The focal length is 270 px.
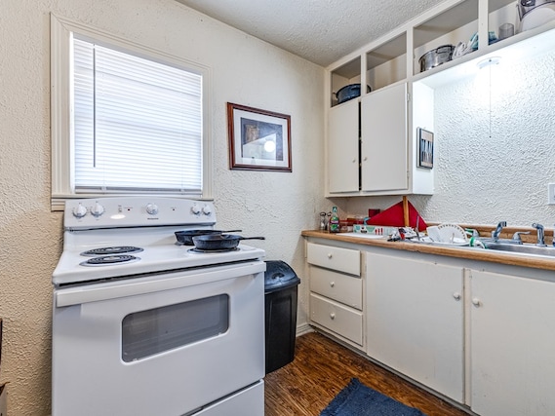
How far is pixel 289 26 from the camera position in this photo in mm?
1939

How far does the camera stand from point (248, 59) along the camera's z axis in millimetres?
2033

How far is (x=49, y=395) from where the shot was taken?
1.32 metres

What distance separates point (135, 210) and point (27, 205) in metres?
0.45

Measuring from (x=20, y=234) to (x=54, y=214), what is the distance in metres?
0.15

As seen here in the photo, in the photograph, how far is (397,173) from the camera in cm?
193

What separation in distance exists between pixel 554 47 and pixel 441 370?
1.85 meters

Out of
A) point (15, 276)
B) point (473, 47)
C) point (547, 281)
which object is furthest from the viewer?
point (473, 47)

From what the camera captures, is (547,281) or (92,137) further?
(92,137)

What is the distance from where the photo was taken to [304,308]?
231 centimetres

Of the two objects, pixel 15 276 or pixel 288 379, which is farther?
pixel 288 379

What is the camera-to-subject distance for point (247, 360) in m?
1.16

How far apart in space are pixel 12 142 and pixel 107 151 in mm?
380

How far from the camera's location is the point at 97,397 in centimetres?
86

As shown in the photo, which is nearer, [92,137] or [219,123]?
[92,137]

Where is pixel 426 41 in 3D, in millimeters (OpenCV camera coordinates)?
(1126, -1257, 2029)

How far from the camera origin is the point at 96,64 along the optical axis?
150 cm

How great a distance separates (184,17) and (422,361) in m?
2.51

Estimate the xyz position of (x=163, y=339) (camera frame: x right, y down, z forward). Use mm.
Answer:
(-415, 480, 1000)

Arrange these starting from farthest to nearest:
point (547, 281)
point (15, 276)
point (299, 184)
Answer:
point (299, 184)
point (15, 276)
point (547, 281)

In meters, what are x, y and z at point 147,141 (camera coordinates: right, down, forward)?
(-0.78, -0.40, 1.66)

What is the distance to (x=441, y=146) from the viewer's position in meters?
1.98

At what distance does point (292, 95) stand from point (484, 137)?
142 cm
